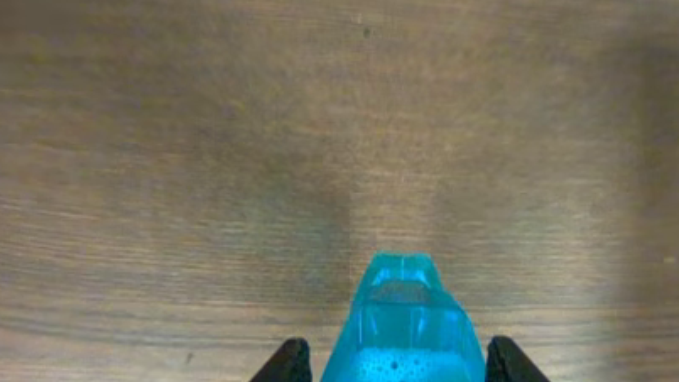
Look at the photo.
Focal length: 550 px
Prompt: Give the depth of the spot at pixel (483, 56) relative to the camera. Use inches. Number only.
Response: 10.7

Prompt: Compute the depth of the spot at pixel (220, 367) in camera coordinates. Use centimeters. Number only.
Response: 27.4

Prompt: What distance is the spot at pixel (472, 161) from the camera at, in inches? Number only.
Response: 10.6

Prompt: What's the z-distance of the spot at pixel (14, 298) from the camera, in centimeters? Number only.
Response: 28.4

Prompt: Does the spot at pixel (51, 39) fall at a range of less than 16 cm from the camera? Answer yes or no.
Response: No

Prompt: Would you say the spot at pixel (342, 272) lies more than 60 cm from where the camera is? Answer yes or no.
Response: No

